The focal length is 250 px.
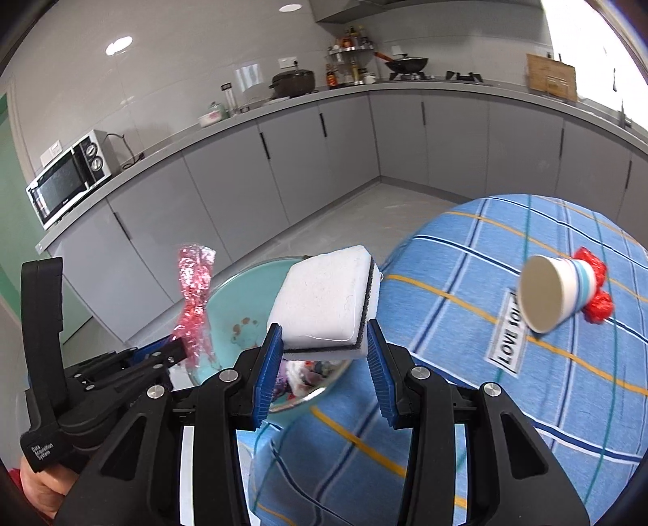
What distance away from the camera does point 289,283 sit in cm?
13.7

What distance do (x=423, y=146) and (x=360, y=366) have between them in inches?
60.90

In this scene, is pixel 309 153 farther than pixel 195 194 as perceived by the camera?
Yes

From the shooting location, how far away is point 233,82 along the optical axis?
4.235 ft

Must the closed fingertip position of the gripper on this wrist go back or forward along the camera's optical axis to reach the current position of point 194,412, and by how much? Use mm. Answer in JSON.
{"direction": "back", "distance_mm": 68}

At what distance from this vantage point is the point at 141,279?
38.14 inches

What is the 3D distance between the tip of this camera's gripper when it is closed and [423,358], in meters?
0.10

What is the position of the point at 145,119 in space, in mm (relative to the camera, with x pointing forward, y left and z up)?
(1044, 1070, 899)

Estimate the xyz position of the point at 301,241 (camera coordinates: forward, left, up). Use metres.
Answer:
(1.468, 0.112, 0.145)

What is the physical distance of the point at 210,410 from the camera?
0.184 ft

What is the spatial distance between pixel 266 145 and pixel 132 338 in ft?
4.08

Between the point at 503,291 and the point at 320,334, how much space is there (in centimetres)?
21.9

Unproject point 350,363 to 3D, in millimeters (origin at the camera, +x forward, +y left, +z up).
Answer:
(210, -26, -87)

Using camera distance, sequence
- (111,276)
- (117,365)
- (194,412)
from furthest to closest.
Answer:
(111,276) → (117,365) → (194,412)

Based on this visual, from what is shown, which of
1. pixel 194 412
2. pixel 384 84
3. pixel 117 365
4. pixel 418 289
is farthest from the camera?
pixel 384 84

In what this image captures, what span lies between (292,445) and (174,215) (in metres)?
1.08

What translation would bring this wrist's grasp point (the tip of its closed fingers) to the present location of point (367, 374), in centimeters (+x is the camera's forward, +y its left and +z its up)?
(5.8, -3.6, -5.1)

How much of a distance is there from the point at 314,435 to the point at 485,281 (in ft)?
0.74

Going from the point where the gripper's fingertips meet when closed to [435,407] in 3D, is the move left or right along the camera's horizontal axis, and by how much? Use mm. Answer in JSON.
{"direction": "right", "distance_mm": 31}

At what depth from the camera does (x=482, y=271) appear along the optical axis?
23.6 centimetres

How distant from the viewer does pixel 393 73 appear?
129.9 cm

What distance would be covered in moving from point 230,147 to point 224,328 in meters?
0.97

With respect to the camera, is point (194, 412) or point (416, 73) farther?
point (416, 73)

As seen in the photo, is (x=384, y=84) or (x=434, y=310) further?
(x=384, y=84)

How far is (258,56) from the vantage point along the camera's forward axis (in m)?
1.28

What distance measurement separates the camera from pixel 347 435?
159 mm

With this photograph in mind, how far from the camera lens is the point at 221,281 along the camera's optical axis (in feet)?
4.25
